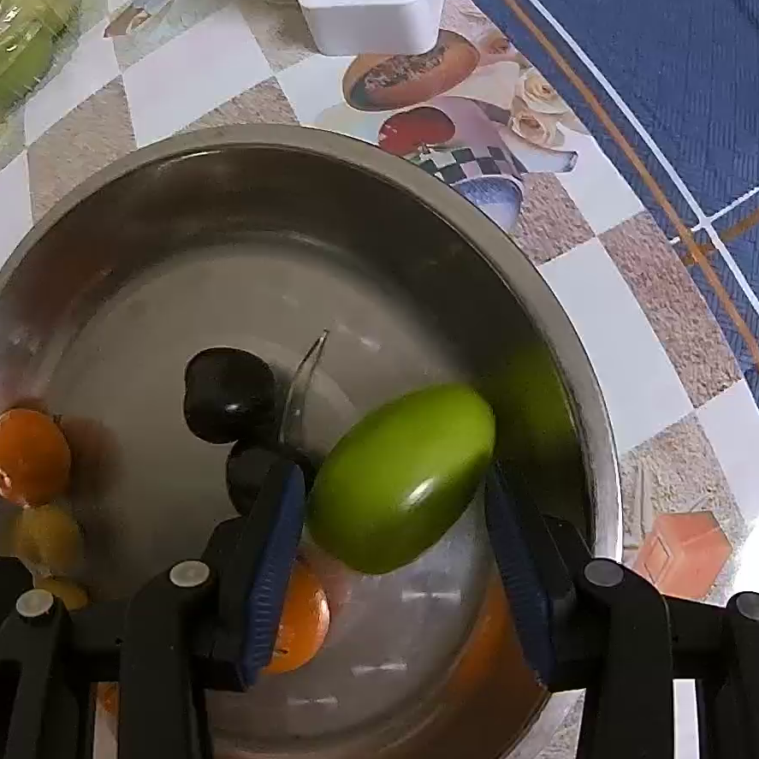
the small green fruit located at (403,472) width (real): 3.2 cm
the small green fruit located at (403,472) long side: 5.2 cm
